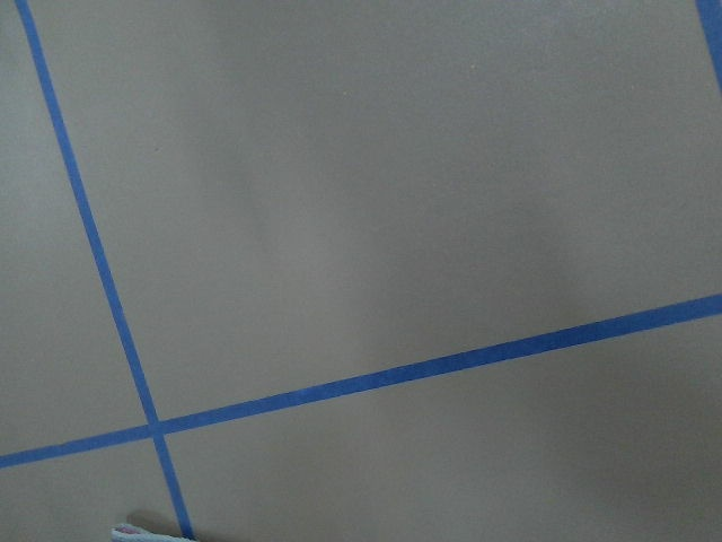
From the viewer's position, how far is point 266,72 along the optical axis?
12.88 inches

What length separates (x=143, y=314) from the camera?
0.375m

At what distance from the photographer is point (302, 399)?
34.2 centimetres

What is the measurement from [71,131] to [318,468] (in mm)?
295

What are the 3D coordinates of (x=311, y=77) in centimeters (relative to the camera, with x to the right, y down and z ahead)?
(-2.9, -11.8, 31.9)

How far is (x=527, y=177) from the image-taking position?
28.8cm

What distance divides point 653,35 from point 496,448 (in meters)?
0.238

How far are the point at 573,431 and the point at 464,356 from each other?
0.239 ft

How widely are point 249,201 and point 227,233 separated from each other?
1.06 inches

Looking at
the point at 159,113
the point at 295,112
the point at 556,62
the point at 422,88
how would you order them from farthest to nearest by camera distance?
the point at 159,113 → the point at 295,112 → the point at 422,88 → the point at 556,62

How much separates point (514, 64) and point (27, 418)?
1.446 ft

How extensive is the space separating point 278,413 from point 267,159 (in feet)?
0.548

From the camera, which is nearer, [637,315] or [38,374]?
[637,315]

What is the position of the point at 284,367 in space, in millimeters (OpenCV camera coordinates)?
(-49, 64, 345)

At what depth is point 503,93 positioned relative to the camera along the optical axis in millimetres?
287

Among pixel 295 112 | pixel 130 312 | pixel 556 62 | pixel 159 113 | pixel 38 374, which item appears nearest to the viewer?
pixel 556 62

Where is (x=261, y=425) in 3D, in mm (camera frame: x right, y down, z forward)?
(-67, 105, 354)

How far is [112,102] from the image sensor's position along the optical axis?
36.4cm

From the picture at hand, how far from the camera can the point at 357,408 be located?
0.333m

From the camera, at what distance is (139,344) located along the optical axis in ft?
1.242

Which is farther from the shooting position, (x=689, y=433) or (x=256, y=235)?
(x=256, y=235)

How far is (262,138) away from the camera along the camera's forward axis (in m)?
0.333

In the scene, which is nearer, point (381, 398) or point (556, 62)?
point (556, 62)
